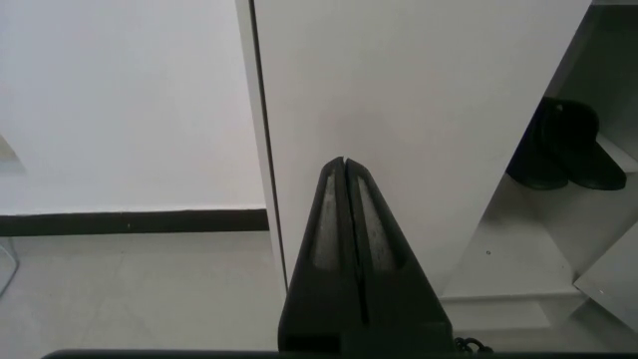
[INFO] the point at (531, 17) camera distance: 21 centimetres.
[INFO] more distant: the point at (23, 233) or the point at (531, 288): The point at (23, 233).
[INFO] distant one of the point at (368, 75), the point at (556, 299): The point at (556, 299).
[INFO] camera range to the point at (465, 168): 29 centimetres.
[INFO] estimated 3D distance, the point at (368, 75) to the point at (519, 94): 12 centimetres.
